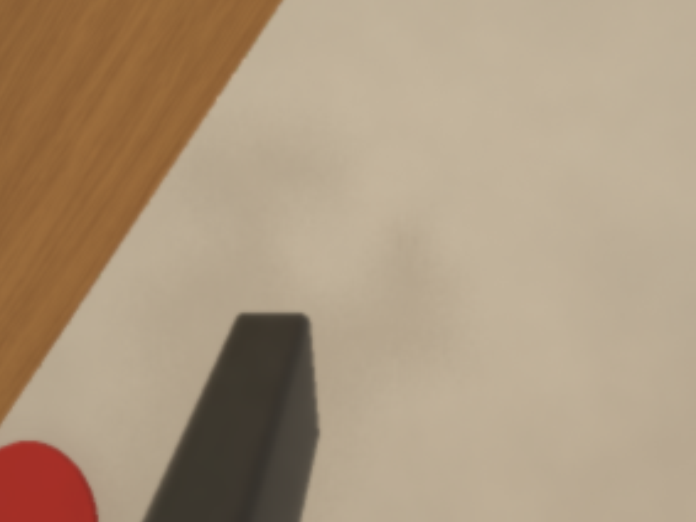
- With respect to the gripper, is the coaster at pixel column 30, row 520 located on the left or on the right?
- Relative to the end effector, the coaster falls on the left.
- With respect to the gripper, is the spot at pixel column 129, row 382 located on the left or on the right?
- Relative to the end effector, the spot at pixel column 129, row 382 falls on the left.
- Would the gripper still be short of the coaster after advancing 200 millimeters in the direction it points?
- Yes
